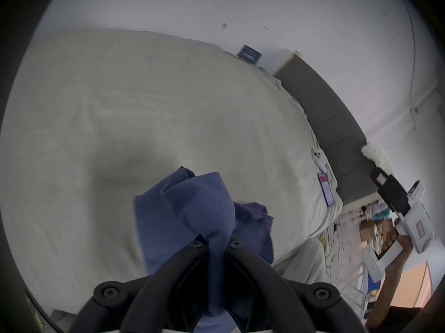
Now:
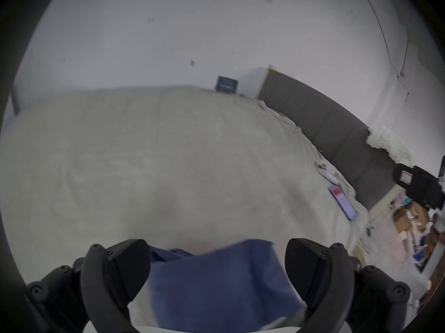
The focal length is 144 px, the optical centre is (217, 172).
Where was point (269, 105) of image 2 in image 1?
[284, 86]
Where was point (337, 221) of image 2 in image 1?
[319, 202]
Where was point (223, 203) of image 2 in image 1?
[240, 158]
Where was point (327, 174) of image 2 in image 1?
[319, 162]
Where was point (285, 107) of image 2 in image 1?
[298, 93]
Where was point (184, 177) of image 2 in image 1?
[211, 129]
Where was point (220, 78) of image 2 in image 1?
[245, 47]
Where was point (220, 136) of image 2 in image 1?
[241, 102]
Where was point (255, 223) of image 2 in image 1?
[261, 181]
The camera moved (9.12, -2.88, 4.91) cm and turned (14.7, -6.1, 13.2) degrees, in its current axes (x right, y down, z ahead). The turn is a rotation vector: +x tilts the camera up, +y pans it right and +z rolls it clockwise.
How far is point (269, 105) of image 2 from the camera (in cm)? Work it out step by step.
In image 1: (284, 86)
Lens distortion: too large to triangulate
Estimated depth ≈ 97.9 cm
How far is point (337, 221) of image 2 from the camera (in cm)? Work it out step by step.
In image 1: (319, 202)
Lens distortion: too large to triangulate
Estimated depth ≈ 38.1 cm
